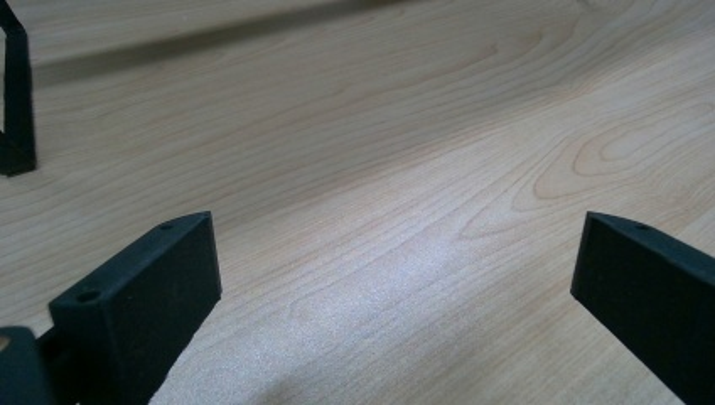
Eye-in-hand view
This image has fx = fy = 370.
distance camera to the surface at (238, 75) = 260 millimetres
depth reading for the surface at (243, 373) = 120 millimetres
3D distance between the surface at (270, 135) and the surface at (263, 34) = 147 millimetres
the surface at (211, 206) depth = 171 millimetres
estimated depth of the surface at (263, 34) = 310 millimetres
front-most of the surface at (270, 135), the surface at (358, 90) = The surface at (270, 135)
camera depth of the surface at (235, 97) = 239 millimetres
